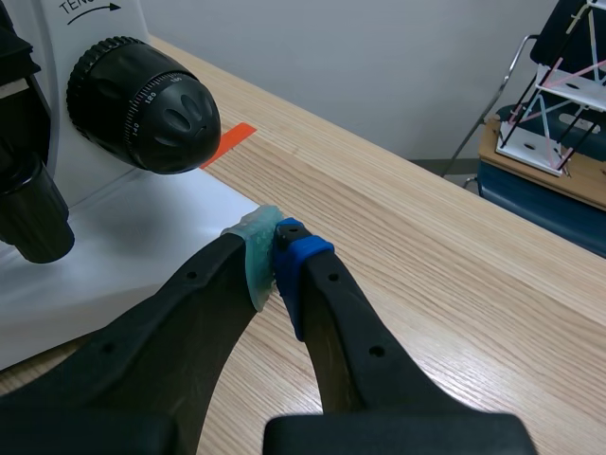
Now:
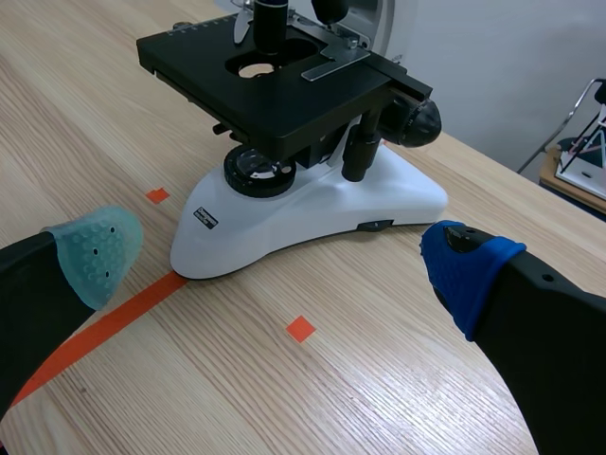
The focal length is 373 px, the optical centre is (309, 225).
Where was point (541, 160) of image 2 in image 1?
[480, 134]
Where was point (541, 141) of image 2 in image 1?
[479, 112]
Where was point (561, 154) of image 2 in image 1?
[500, 126]
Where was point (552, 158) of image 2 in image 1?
[491, 131]
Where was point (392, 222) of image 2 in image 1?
hidden
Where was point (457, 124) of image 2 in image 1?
[388, 101]
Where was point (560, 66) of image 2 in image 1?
[489, 25]
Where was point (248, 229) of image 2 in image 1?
out of view
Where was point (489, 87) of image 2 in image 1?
[416, 56]
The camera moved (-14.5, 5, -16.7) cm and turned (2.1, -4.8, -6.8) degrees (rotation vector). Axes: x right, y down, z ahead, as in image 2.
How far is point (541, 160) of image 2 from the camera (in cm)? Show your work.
Match in image 1: (480, 134)
Lens distortion: small
Corrected for the turn = (480, 134) rotated by (-2.1, 4.8, 6.8) degrees = (527, 168)
Disparity in x = 527 - 541 = -14 px
Pixels from centre = 527 - 309 = 218 px
Depth = (focal length * move right - pixels from centre * move ahead) / disparity = (373 * (-14.5) - 218 * (-16.7)) / (-14) = (-5408.5 - (-3640.6)) / (-14) = -1767.9 / (-14) = 126.3 cm
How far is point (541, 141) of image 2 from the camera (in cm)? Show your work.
Match in image 1: (479, 112)
Lens distortion: small
Corrected for the turn = (479, 112) rotated by (-2.1, 4.8, 6.8) degrees = (528, 146)
Disparity in x = 528 - 541 = -13 px
Pixels from centre = 528 - 309 = 219 px
Depth = (focal length * move right - pixels from centre * move ahead) / disparity = (373 * (-14.5) - 219 * (-16.7)) / (-13) = (-5408.5 - (-3657.3)) / (-13) = -1751.2 / (-13) = 134.7 cm
